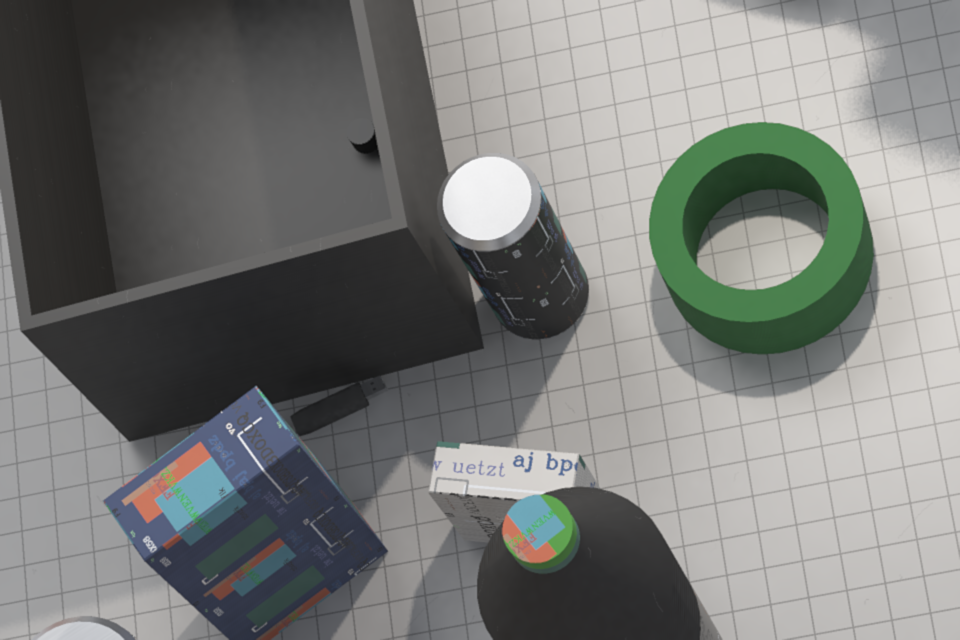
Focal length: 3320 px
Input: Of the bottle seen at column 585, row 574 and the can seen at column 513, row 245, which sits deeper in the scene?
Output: The can.
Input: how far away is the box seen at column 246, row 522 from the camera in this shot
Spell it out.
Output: Five feet.
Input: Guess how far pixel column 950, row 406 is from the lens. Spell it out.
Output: Six feet.
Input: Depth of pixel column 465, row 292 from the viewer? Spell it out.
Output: Six feet.
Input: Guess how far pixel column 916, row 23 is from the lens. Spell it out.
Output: Six feet.
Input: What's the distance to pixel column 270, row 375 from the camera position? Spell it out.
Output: Six feet.
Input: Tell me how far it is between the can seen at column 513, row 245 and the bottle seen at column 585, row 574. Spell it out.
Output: One foot.
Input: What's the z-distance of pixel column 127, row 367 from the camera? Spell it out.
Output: Six feet.
